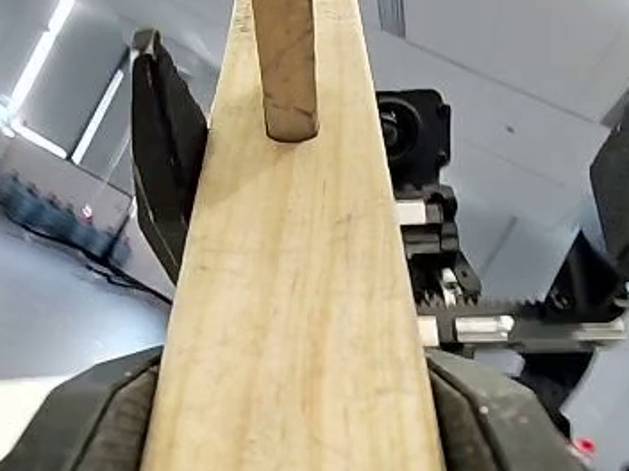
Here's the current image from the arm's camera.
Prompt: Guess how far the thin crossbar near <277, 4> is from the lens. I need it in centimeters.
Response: 10.9 centimeters

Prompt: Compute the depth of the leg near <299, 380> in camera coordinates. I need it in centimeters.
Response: 7.6 centimeters

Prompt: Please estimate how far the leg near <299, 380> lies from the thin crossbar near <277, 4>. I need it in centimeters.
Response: 7.1 centimeters

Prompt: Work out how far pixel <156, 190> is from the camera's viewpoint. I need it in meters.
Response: 0.116 meters

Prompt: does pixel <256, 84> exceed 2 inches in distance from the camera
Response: yes

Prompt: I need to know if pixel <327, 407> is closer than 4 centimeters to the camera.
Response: no

